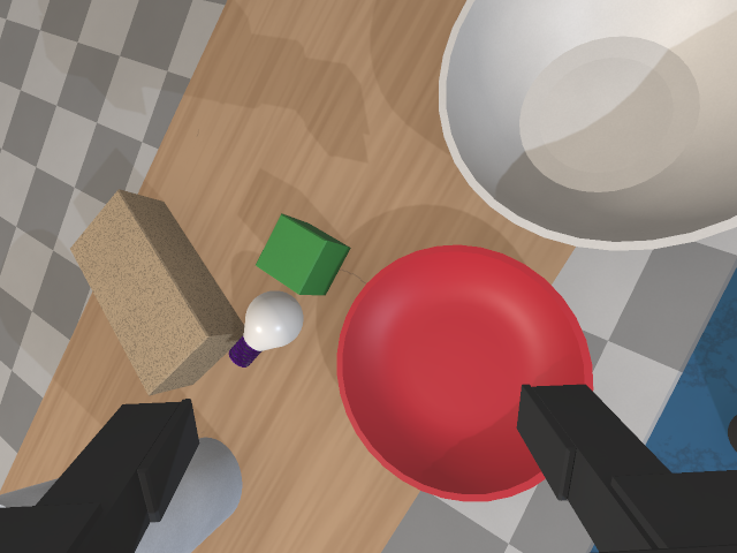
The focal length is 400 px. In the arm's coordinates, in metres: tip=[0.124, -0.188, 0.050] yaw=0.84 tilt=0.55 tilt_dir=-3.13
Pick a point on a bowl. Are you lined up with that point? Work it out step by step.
Bowl: at (455, 368)
Spot straight below the gripper: (440, 357)
Error right in the picture ≈ 0.007 m
Error up in the picture ≈ -0.006 m
Picture right, in the arm's axes = (cos(yaw), sin(yaw)) = (cos(0.84), sin(0.84)) = (0.667, 0.745)
Picture up, in the arm's axes = (-sin(yaw), cos(yaw)) = (-0.745, 0.667)
Move = error right * picture right + error up * picture up = 0.007 * (0.667, 0.745) + (-0.006) * (-0.745, 0.667) = (0.009, 0.001) m
New position = tip + move = (0.124, -0.188) + (0.009, 0.001) = (0.133, -0.187) m
Length of the move = sqrt(0.009^2 + 0.001^2) = 0.009 m
Lined up (within 0.02 m)? 0.009 < 0.02, so yes
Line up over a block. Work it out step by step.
Block: at (302, 256)
Spot straight below the gripper: (440, 357)
Error right in the picture ≈ -0.060 m
Error up in the picture ≈ 0.050 m
Picture right, in the arm's axes = (cos(yaw), sin(yaw)) = (cos(0.84), sin(0.84)) = (0.667, 0.745)
Picture up, in the arm's axes = (-sin(yaw), cos(yaw)) = (-0.745, 0.667)
Move = error right * picture right + error up * picture up = -0.060 * (0.667, 0.745) + 0.050 * (-0.745, 0.667) = (-0.077, -0.011) m
New position = tip + move = (0.124, -0.188) + (-0.077, -0.011) = (0.047, -0.199) m
Length of the move = sqrt((-0.077)^2 + (-0.011)^2) = 0.078 m
Lined up to begin with (within 0.02 m)? 0.078 >= 0.02, so no
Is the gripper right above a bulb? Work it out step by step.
Bulb: at (267, 326)
Spot straight below the gripper: (440, 357)
Error right in the picture ≈ -0.081 m
Error up in the picture ≈ 0.016 m
Picture right, in the arm's axes = (cos(yaw), sin(yaw)) = (cos(0.84), sin(0.84)) = (0.667, 0.745)
Picture up, in the arm's axes = (-sin(yaw), cos(yaw)) = (-0.745, 0.667)
Move = error right * picture right + error up * picture up = -0.081 * (0.667, 0.745) + 0.016 * (-0.745, 0.667) = (-0.066, -0.050) m
New position = tip + move = (0.124, -0.188) + (-0.066, -0.050) = (0.058, -0.238) m
Length of the move = sqrt((-0.066)^2 + (-0.050)^2) = 0.083 m
Lined up (within 0.02 m)? 0.083 >= 0.02, so no
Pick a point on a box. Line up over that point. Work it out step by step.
Box: at (156, 293)
Spot straight below the gripper: (440, 357)
Error right in the picture ≈ -0.150 m
Error up in the picture ≈ 0.037 m
Picture right, in the arm's axes = (cos(yaw), sin(yaw)) = (cos(0.84), sin(0.84)) = (0.667, 0.745)
Picture up, in the arm's axes = (-sin(yaw), cos(yaw)) = (-0.745, 0.667)
Move = error right * picture right + error up * picture up = -0.150 * (0.667, 0.745) + 0.037 * (-0.745, 0.667) = (-0.128, -0.087) m
New position = tip + move = (0.124, -0.188) + (-0.128, -0.087) = (-0.004, -0.275) m
Length of the move = sqrt((-0.128)^2 + (-0.087)^2) = 0.155 m
Lined up to begin with (within 0.02 m)? 0.155 >= 0.02, so no
